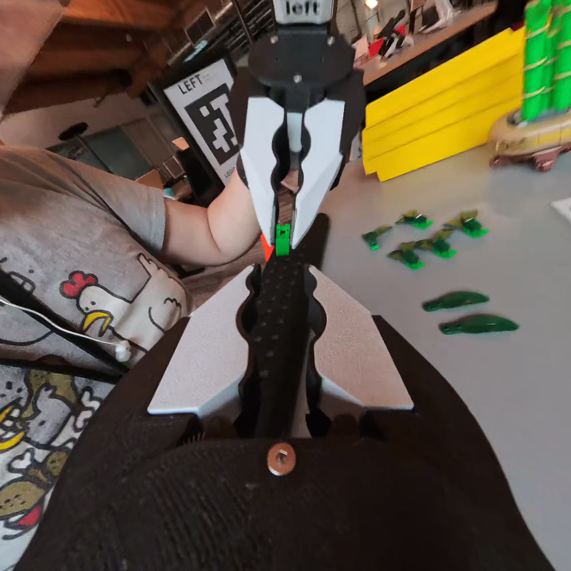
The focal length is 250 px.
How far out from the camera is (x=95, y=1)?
3790mm

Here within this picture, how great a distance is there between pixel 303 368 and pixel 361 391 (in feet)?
0.60

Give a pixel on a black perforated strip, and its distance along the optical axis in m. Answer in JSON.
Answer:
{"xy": [278, 327], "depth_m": 0.274}

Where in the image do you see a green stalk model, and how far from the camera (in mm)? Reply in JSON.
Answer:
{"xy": [551, 58], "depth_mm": 250}

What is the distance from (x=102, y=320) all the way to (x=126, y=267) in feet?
0.23

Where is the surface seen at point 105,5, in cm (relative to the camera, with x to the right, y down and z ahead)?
(-286.3, -444.7, 393.1)

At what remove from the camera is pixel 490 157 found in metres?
0.35

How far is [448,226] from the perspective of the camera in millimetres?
288

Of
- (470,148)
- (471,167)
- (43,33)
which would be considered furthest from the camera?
(43,33)

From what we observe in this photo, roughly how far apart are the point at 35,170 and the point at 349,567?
16.04 inches

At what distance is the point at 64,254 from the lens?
0.25 m

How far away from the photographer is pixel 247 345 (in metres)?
0.08

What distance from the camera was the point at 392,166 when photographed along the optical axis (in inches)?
17.34

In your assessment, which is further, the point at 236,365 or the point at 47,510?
the point at 236,365

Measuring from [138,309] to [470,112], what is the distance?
0.53m

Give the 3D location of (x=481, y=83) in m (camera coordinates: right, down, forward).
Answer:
(0.267, -0.277, 0.338)

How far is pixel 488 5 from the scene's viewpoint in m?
1.09

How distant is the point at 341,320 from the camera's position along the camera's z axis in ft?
0.30

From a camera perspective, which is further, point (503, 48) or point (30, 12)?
point (30, 12)
